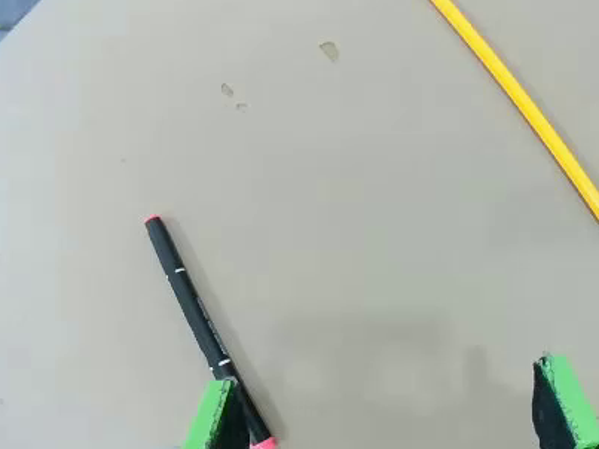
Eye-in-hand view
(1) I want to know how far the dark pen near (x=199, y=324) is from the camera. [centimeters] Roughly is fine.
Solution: About 26 centimeters
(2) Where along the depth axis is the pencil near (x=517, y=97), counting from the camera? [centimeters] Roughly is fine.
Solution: About 24 centimeters
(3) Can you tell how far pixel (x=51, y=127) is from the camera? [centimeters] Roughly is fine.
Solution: About 32 centimeters
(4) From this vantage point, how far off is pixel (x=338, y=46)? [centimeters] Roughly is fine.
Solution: About 27 centimeters
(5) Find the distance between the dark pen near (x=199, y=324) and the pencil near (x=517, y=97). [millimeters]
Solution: About 190 millimeters
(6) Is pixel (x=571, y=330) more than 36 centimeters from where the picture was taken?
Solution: No
